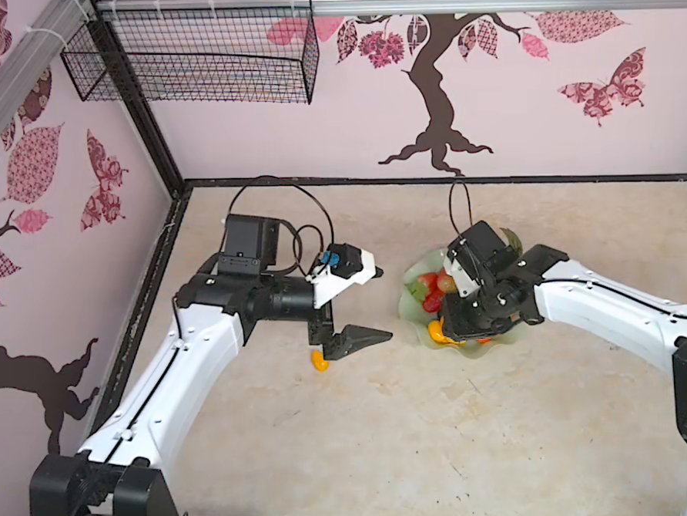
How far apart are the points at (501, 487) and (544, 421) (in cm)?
13.0
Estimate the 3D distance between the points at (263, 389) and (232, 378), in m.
0.056
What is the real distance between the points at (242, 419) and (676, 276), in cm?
83.1
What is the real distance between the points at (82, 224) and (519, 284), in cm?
74.6
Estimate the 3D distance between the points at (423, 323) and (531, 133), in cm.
49.4
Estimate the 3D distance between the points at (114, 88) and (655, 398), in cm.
111.0
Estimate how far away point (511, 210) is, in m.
1.186
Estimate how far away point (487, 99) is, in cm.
114.2
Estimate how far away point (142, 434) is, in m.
0.444
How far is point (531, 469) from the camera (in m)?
0.858
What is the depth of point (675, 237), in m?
1.139
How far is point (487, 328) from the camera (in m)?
0.789
